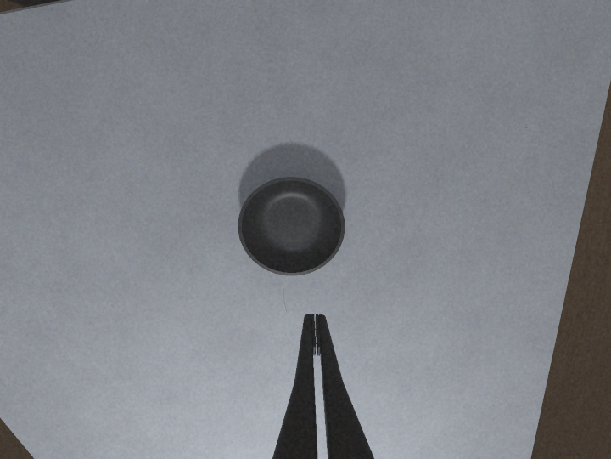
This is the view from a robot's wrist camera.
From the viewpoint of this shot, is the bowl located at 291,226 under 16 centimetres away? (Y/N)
N.
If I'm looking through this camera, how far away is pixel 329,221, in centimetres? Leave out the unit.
25.0
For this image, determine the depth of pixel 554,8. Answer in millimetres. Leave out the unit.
204
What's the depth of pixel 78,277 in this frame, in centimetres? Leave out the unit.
27.4
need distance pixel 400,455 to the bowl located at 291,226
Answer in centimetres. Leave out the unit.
35.3
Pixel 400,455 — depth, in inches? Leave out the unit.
15.3
